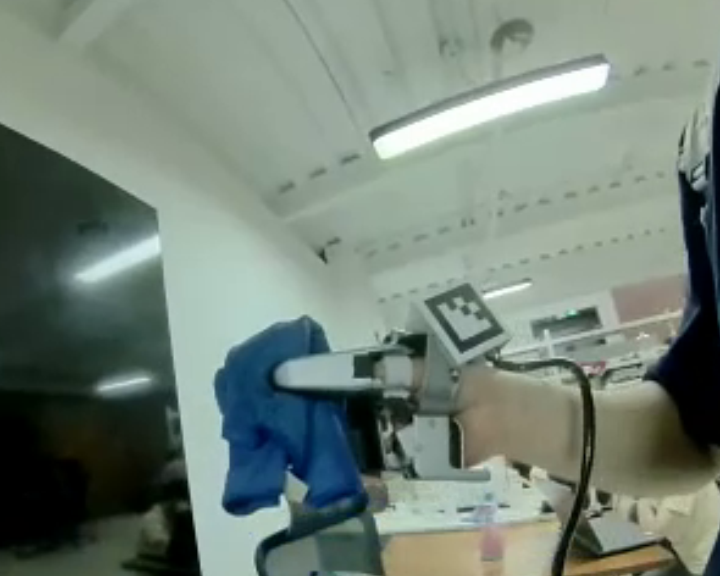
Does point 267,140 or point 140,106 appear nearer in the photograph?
point 140,106

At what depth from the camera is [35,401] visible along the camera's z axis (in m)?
0.27

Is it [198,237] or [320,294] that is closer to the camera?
[198,237]

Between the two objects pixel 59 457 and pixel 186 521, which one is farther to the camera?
pixel 186 521

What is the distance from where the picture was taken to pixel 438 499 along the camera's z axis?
174.7 cm

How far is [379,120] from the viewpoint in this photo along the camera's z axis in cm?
229.8

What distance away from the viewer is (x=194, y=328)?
125.8cm

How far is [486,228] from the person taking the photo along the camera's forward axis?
3.84 m

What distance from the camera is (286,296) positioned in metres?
2.28

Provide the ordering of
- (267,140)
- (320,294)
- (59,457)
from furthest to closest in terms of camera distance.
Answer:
(320,294) > (267,140) > (59,457)

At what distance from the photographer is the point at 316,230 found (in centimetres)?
325.3

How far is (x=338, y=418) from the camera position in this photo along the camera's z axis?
0.919 feet

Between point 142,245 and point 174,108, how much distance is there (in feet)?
4.98

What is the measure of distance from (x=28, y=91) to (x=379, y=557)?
1881 millimetres

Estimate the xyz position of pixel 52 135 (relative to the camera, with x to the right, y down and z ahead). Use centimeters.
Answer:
(-86.2, -54.8, 89.2)

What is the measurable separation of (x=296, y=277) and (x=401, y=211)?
3.961ft

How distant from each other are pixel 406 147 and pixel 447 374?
69.98 inches

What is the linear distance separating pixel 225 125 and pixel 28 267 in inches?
72.81

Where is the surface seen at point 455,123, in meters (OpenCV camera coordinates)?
(0.456, -0.754, 1.816)

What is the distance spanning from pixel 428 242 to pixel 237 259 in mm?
2493

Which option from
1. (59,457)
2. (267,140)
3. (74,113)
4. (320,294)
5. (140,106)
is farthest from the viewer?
(320,294)

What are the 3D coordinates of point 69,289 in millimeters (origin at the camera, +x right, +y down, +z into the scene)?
(-347, -21, 368)

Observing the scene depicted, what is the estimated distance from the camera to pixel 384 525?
1602 millimetres
